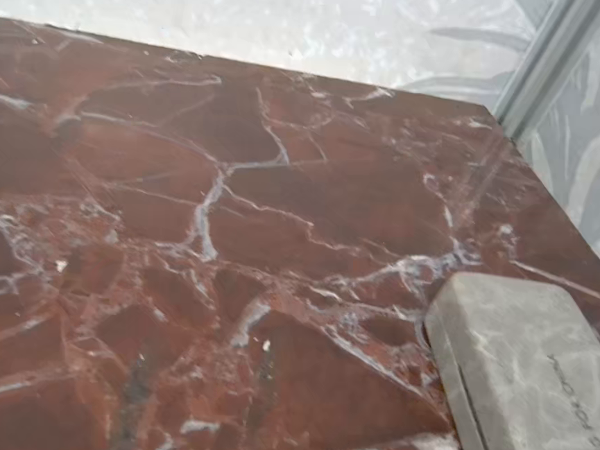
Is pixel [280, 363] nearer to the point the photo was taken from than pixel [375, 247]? yes
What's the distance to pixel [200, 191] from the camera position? It's about 279 mm away.
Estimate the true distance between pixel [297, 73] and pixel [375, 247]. Approximately 203 mm.
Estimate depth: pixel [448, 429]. About 205 mm.
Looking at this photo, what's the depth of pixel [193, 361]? Approximately 194 mm.
